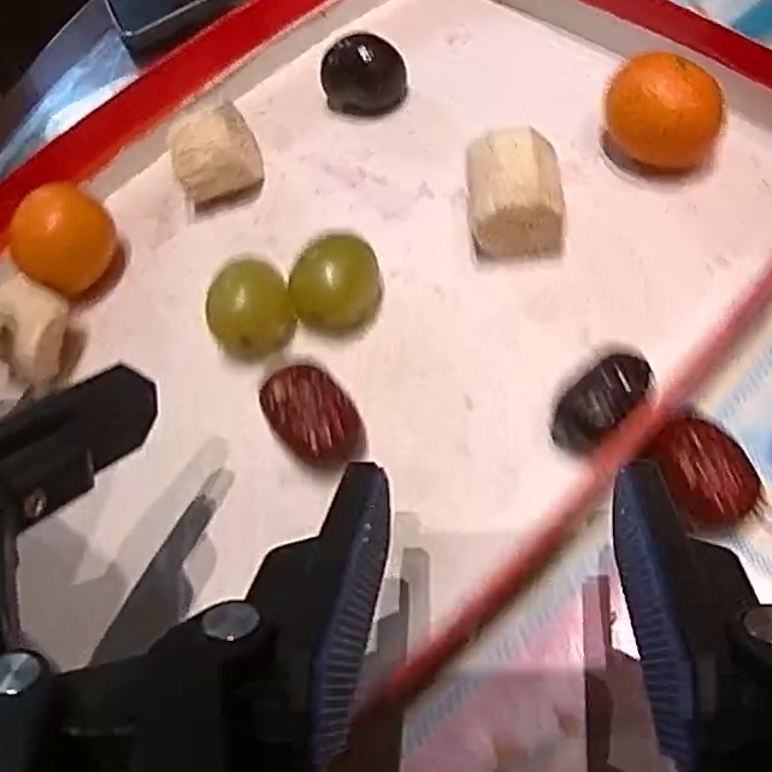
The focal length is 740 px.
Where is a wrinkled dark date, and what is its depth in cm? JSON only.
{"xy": [601, 400], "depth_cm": 16.6}
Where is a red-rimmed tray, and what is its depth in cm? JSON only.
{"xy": [741, 52], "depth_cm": 21.8}
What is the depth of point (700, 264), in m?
0.203
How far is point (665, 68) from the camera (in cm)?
20.2
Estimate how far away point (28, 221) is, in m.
0.192
